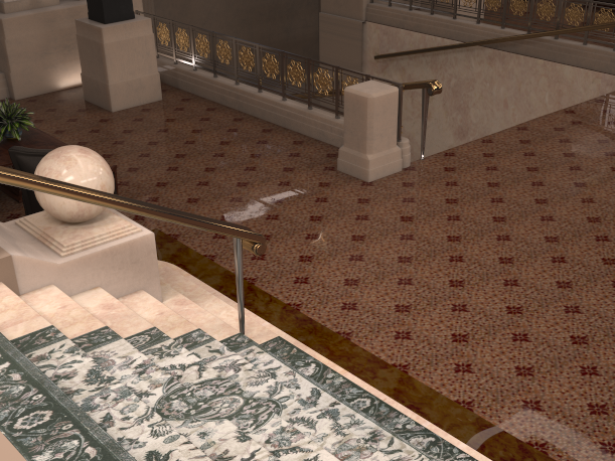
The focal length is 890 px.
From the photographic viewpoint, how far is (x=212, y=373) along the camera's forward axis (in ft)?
15.1

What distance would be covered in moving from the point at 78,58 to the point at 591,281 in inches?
299

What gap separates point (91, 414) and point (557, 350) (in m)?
3.25

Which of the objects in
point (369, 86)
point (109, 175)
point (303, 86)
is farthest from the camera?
point (303, 86)

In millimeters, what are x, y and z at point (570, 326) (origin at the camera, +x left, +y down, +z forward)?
(-1796, 660, 6105)

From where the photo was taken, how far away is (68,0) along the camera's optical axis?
39.0 ft

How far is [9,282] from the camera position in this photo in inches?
201

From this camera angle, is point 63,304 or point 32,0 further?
point 32,0

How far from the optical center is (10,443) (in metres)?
3.48

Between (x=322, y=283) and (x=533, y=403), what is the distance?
6.60ft

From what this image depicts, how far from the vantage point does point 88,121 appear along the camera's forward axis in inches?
413

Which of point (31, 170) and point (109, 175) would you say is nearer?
point (109, 175)

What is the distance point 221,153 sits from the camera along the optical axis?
370 inches

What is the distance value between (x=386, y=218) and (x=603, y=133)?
3.18 meters

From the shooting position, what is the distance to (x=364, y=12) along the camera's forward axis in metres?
14.7

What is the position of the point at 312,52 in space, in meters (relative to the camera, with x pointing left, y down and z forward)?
(-0.11, -4.55, 23.95)

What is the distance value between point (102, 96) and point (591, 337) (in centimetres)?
693

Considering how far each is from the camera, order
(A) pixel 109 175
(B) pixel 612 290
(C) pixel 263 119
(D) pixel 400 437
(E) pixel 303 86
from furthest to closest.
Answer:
(E) pixel 303 86 > (C) pixel 263 119 > (B) pixel 612 290 > (A) pixel 109 175 > (D) pixel 400 437

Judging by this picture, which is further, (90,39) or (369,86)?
(90,39)

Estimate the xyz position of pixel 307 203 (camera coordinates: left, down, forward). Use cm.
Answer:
(0, -23, 814)

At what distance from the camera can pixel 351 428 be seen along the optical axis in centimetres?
462

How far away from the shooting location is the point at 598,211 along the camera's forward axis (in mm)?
7837

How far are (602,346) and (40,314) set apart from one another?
358 centimetres
